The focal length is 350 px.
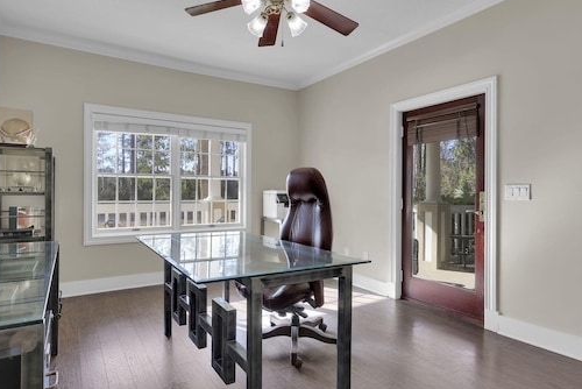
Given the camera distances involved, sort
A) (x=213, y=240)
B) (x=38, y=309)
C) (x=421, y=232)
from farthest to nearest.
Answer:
(x=421, y=232) > (x=213, y=240) > (x=38, y=309)

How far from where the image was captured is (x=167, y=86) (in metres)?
4.25

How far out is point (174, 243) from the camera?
2.31 m

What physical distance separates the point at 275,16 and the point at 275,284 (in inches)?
70.9

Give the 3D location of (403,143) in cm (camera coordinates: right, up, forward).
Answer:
(121, 55, 389)

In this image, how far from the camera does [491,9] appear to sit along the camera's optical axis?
10.00 ft

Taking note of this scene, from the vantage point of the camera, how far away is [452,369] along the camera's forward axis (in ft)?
7.66

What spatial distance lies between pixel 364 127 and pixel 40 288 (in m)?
3.69

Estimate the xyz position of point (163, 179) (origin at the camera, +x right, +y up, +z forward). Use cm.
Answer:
(-163, 19, 435)

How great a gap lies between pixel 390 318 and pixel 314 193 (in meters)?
1.60

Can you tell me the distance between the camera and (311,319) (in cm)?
295

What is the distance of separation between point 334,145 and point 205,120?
1.73 meters

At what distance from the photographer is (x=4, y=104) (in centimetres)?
331

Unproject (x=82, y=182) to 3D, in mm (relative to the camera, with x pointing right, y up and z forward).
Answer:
(-2332, 137, 3746)

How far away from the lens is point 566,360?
8.35ft

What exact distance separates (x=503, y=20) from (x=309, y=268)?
2.77 metres

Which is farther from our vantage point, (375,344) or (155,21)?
(155,21)

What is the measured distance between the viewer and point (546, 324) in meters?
2.73

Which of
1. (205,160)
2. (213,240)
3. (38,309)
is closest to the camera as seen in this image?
(38,309)

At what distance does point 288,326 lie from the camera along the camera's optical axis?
254 centimetres

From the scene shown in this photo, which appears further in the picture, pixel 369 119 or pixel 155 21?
pixel 369 119

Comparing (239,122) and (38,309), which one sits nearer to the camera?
(38,309)

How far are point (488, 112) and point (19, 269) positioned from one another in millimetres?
3442
